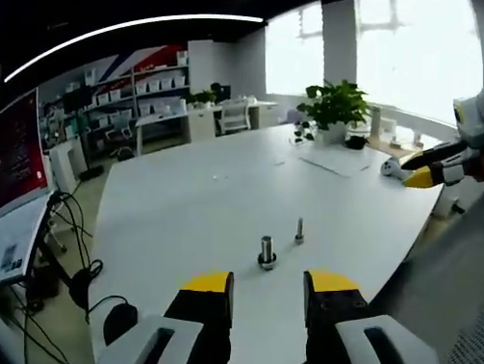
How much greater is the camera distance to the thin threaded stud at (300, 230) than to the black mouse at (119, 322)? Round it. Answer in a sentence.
From the camera, the thin threaded stud at (300, 230) is more distant than the black mouse at (119, 322) by 16 cm.
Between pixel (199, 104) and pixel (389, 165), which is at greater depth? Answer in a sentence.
Of the pair pixel (199, 104) and pixel (389, 165), the one farther out is pixel (199, 104).
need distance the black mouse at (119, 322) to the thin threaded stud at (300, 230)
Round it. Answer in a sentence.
The thin threaded stud at (300, 230) lies at a distance from the black mouse at (119, 322) of about 39 cm.
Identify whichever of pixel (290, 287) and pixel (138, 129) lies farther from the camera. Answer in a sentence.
Between pixel (290, 287) and pixel (138, 129), the greater distance from the camera belongs to pixel (138, 129).
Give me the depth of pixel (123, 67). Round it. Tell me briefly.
The camera sees pixel (123, 67) at a depth of 430 cm.
